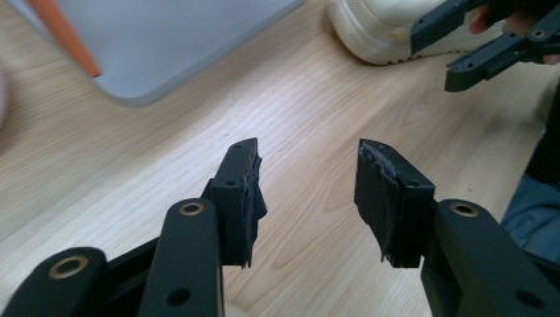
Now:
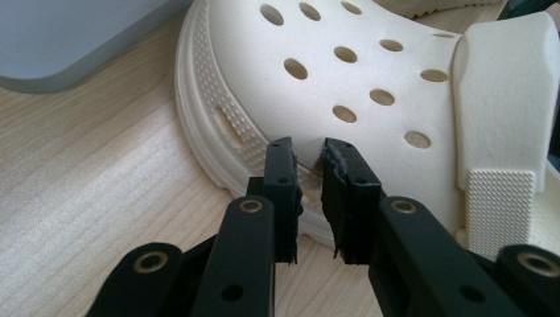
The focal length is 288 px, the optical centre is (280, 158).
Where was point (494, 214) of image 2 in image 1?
hidden
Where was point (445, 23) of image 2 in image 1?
[428, 66]
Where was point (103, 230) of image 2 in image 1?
[161, 190]
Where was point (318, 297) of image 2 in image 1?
[300, 255]
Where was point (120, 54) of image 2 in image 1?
[180, 85]
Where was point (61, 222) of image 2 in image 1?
[137, 182]
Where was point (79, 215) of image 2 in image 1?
[148, 180]
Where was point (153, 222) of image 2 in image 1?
[191, 189]
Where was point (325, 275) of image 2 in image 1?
[306, 241]
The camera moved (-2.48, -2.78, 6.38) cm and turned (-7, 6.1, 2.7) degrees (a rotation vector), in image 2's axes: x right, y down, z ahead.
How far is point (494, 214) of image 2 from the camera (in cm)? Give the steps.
Same point in image 1: hidden, so can't triangulate
Depth by eye ≈ 8.7 cm
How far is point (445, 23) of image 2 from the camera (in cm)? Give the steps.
Same point in image 1: (428, 66)
Lens distortion: small
Without the rotation = (428, 66) rotated by (7, -6.1, -2.7) degrees = (392, 25)
Shift in x = 392 - 445 = -53 px
Pixels from centre = 392 - 280 = 112 px
Depth = (focal length × move right - pixels from centre × move ahead) / shift = (288 × (-2.48) - 112 × 6.38) / (-53) = (-714.24 - 714.56) / (-53) = -1428.8 / (-53) = 27.0 cm
